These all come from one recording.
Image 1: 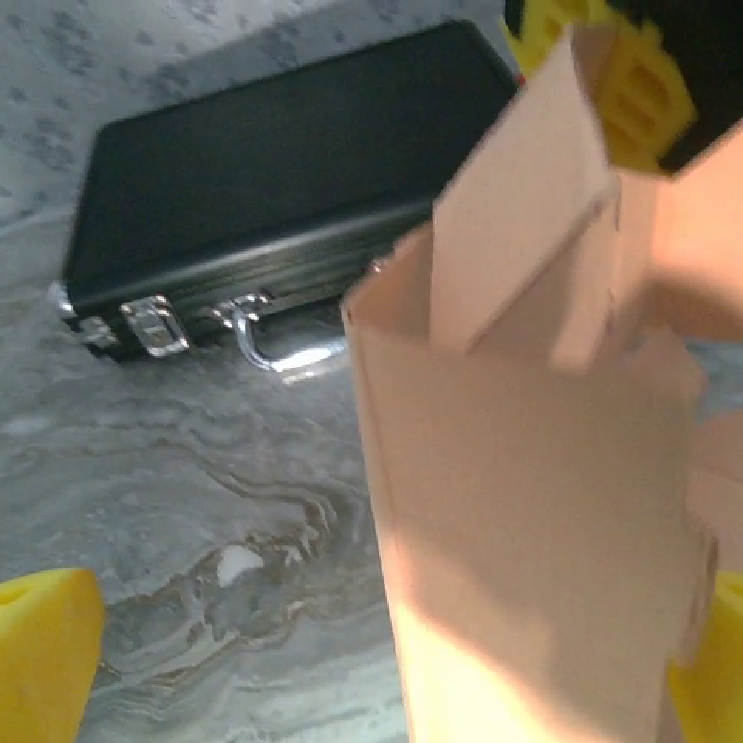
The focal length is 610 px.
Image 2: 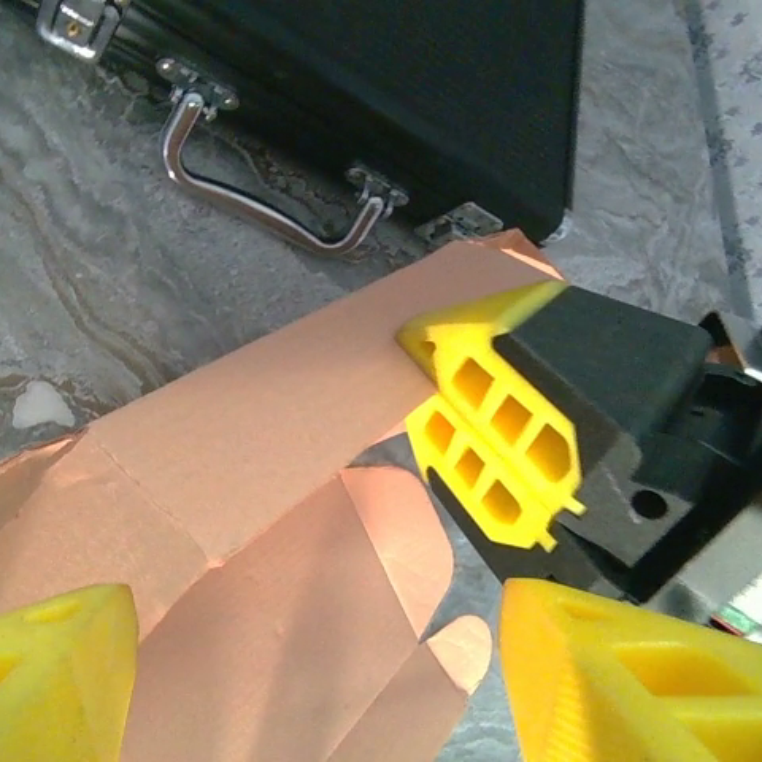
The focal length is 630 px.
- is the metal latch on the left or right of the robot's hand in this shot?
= left
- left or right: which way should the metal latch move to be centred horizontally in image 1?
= right
